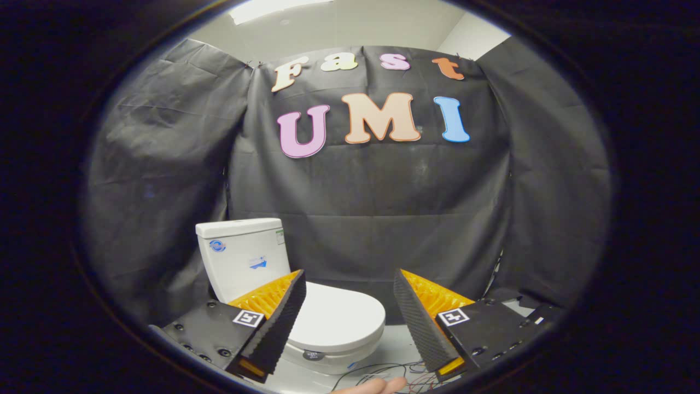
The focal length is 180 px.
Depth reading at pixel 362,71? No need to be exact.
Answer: Pixel 362,71 sits about 72 cm away.
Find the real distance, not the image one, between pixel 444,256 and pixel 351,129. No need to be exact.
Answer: Somewhere around 81 cm.
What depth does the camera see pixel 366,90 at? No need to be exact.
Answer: Pixel 366,90 sits about 73 cm away.
